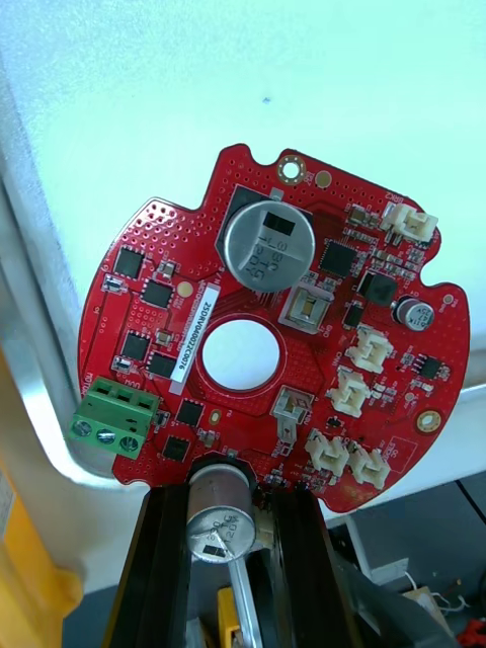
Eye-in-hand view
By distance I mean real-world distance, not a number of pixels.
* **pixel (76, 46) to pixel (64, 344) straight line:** 12.0 centimetres
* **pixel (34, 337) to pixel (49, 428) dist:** 4.4 centimetres
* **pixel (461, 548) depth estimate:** 190.7 centimetres
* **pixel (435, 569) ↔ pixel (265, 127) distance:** 242.0 centimetres
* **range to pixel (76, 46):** 14.0 centimetres
